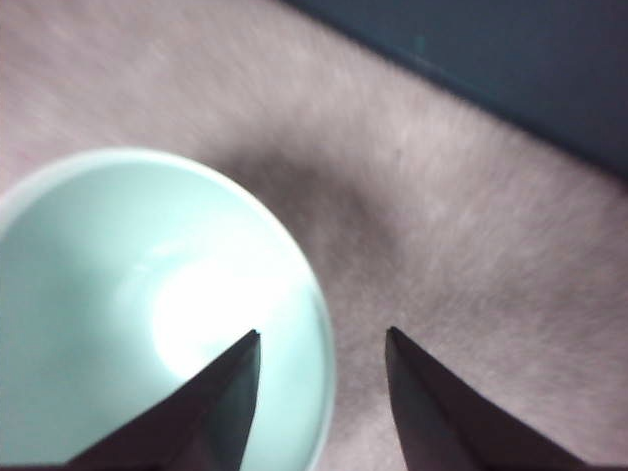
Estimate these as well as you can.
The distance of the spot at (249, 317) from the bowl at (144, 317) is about 4.4cm.
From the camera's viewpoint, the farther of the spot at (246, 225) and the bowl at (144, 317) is the bowl at (144, 317).
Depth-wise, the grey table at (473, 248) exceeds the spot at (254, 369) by 5.0cm.
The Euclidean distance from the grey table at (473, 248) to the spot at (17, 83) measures 20.9cm.
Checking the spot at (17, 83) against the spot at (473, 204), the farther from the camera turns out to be the spot at (17, 83).
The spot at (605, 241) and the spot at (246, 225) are 12.3cm apart.
